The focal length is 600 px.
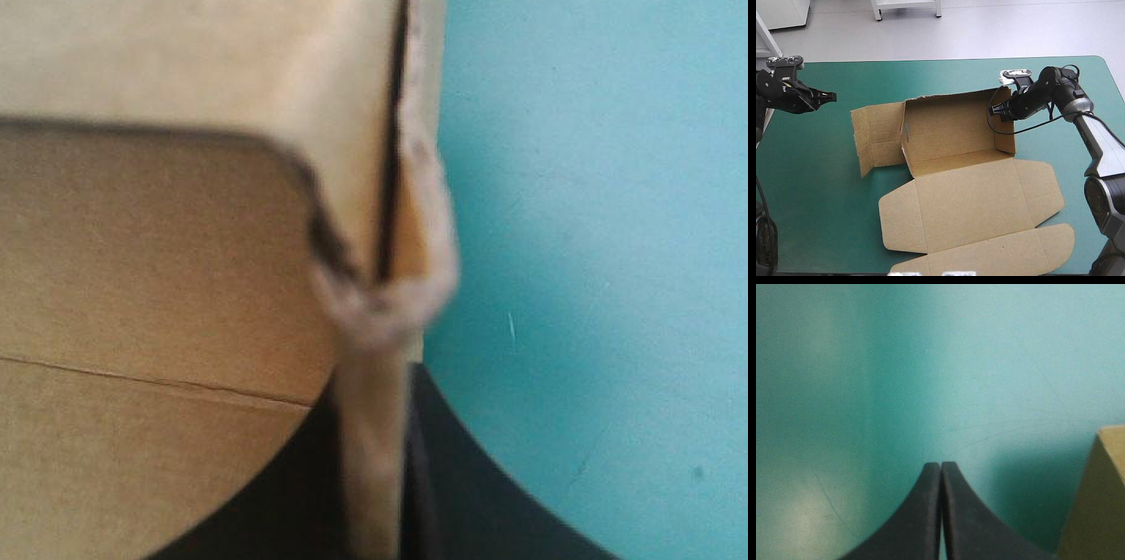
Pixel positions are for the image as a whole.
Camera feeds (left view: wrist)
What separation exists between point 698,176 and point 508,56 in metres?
0.078

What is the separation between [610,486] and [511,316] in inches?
2.64

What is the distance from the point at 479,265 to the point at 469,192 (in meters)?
0.028

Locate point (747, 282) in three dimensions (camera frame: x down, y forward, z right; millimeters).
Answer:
(1, 204, 124)

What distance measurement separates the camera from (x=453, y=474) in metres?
0.082

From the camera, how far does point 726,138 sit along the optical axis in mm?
204

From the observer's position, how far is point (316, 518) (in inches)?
2.78

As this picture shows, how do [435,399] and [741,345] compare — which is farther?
[741,345]

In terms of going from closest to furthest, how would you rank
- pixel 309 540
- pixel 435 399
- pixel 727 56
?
pixel 309 540 → pixel 435 399 → pixel 727 56

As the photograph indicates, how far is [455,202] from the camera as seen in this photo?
0.227m

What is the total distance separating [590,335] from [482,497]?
15.5 centimetres

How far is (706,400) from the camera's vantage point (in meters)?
0.208

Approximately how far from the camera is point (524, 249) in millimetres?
222

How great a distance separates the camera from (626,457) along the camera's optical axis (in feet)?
0.709

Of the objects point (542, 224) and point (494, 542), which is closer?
point (494, 542)

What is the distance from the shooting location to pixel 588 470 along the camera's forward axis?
0.219 m

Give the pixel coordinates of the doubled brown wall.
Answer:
(375,449)

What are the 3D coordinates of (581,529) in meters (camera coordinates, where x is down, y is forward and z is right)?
(0.089, 0.221, 0.074)
